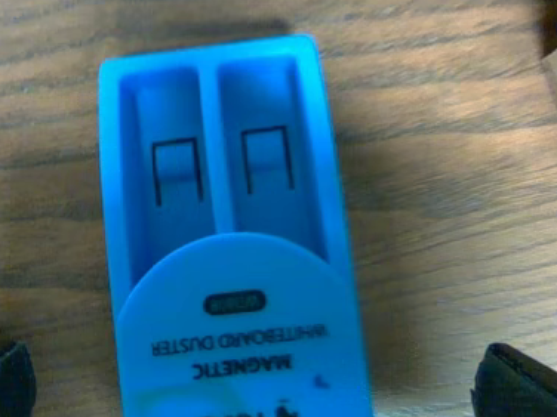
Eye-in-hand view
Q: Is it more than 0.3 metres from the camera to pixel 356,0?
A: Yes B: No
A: B
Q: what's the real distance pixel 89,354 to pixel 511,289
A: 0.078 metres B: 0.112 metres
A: B
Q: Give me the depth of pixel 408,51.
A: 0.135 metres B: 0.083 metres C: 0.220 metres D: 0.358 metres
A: A
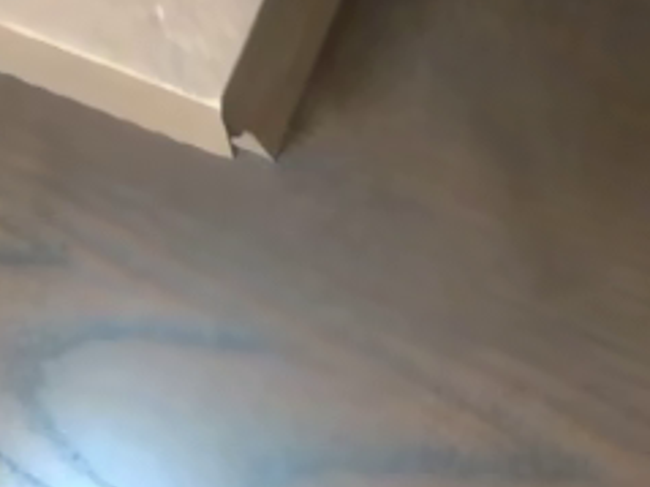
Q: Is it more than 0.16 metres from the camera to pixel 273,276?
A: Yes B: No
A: A
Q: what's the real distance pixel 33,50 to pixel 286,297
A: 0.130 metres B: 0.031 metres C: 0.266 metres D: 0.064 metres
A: A
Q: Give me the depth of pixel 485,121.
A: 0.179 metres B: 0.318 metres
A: B
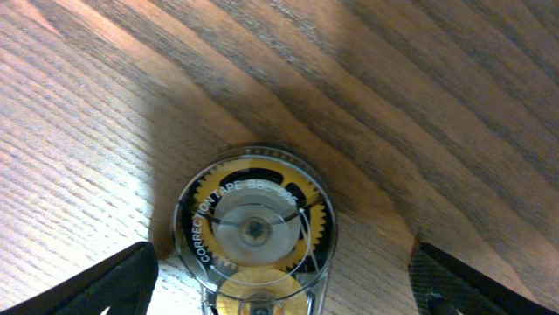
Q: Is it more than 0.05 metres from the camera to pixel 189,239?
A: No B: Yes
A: B
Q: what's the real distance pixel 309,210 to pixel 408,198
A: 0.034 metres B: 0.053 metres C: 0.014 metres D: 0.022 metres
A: A
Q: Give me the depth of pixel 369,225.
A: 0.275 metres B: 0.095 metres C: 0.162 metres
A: B
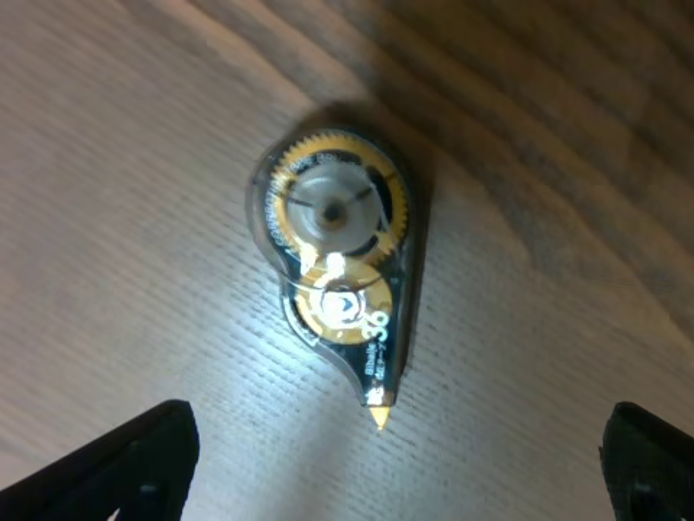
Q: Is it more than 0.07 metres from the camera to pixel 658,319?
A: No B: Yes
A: B
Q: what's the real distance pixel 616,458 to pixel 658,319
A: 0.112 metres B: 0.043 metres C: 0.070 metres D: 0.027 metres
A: C
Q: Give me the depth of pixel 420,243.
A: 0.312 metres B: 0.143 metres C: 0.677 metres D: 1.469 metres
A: B
